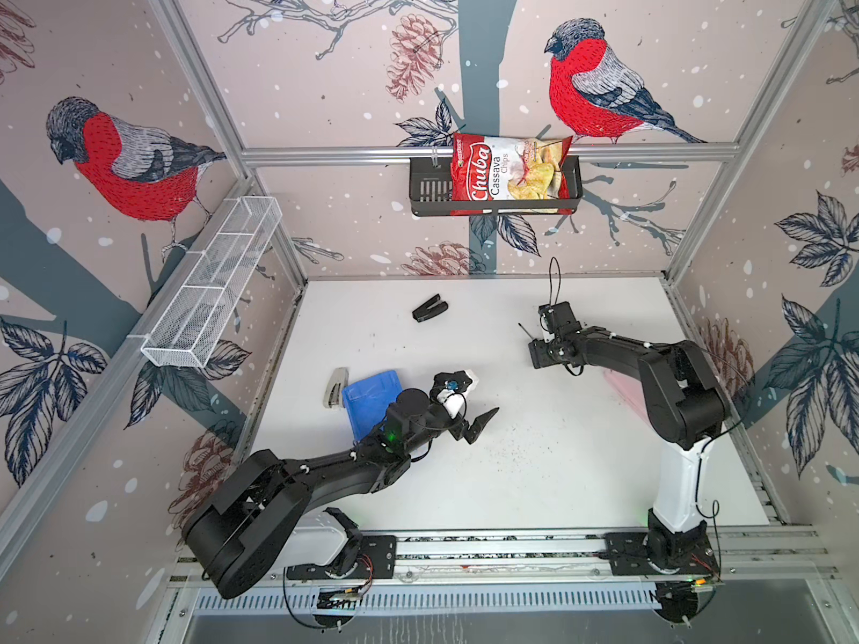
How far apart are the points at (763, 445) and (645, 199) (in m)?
0.671
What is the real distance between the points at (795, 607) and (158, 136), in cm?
145.2
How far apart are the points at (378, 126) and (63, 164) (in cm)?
56.6
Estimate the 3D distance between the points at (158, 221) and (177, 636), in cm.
73.9
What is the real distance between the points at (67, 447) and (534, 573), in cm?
76.1
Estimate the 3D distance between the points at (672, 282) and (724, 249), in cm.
22.9
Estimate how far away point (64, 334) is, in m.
0.554
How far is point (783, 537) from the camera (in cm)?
77.9
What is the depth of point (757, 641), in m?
0.672
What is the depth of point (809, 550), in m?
0.767
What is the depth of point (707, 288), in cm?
111.1
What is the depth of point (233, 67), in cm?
81.3
